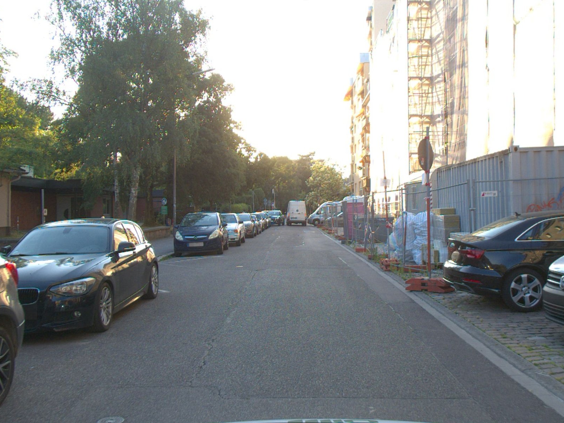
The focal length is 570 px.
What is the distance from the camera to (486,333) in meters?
7.05

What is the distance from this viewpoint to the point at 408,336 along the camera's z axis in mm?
6954

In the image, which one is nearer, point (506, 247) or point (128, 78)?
point (506, 247)

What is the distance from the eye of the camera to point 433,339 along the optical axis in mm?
6779

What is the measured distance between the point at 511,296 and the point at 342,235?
2394cm

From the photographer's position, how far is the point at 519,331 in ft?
23.0

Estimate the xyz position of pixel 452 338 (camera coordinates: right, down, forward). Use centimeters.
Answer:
(208, 148, 690)

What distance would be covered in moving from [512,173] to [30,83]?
22.8 m

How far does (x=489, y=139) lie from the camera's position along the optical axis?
2198 cm

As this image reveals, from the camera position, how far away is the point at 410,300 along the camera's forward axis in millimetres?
9733

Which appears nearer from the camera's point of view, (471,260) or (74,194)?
(471,260)

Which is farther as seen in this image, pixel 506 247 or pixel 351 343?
pixel 506 247

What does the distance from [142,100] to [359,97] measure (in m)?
52.5

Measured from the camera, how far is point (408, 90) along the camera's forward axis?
33.9m

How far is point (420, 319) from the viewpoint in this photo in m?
8.06

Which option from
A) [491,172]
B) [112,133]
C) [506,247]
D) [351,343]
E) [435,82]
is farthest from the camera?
[435,82]

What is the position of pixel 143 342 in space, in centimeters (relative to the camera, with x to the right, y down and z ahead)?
(-162, 146, 673)

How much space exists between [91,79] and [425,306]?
70.9ft

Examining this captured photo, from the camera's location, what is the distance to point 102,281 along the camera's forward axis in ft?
23.6

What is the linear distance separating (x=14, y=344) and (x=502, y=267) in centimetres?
652

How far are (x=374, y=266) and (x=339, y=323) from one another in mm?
8184

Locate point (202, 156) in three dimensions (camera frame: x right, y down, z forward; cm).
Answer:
(-667, -437, 4783)

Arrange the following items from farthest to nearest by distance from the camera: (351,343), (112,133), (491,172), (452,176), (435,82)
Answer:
(435,82)
(112,133)
(452,176)
(491,172)
(351,343)
